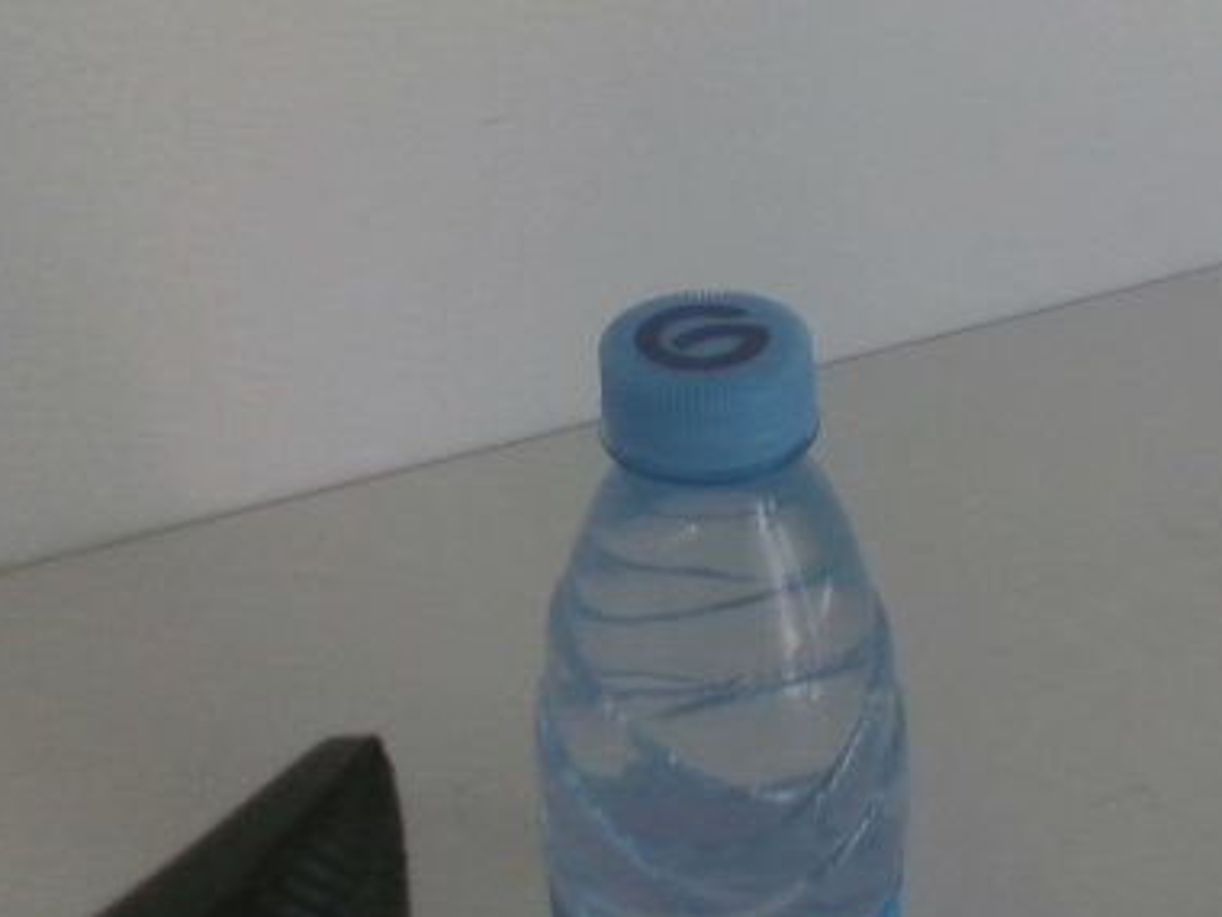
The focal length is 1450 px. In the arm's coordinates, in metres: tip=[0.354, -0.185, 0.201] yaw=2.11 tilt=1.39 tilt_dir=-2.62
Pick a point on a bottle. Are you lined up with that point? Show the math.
Bottle: pixel (718, 696)
Where the gripper would land if lowered vertically: below the image
Offset right in the image ~ -0.013 m
Offset up in the image ~ 0.089 m
Image right, in the arm's axes = (cos(yaw), sin(yaw)) = (cos(2.11), sin(2.11)) = (-0.513, 0.858)
Image up, in the arm's axes = (-sin(yaw), cos(yaw)) = (-0.858, -0.513)
Move = offset right * image right + offset up * image up = -0.013 * (-0.513, 0.858) + 0.089 * (-0.858, -0.513) = (-0.070, -0.057) m
Goal = tip + move = (0.354, -0.185) + (-0.070, -0.057) = (0.284, -0.242) m
Length of the move = sqrt((-0.070)**2 + (-0.057)**2) = 0.090 m
Lined up (within 0.02 m)? 0.090 >= 0.02, so no
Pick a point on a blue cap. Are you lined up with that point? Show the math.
Blue cap: pixel (712, 419)
Where the gripper would land if lowered vertically: below the image
Offset right in the image ~ -0.015 m
Offset up in the image ~ 0.098 m
Image right, in the arm's axes = (cos(yaw), sin(yaw)) = (cos(2.11), sin(2.11)) = (-0.513, 0.858)
Image up, in the arm's axes = (-sin(yaw), cos(yaw)) = (-0.858, -0.513)
Move = offset right * image right + offset up * image up = -0.015 * (-0.513, 0.858) + 0.098 * (-0.858, -0.513) = (-0.076, -0.063) m
Goal = tip + move = (0.354, -0.185) + (-0.076, -0.063) = (0.278, -0.248) m
Length of the move = sqrt((-0.076)**2 + (-0.063)**2) = 0.099 m
Lined up (within 0.02 m)? 0.099 >= 0.02, so no
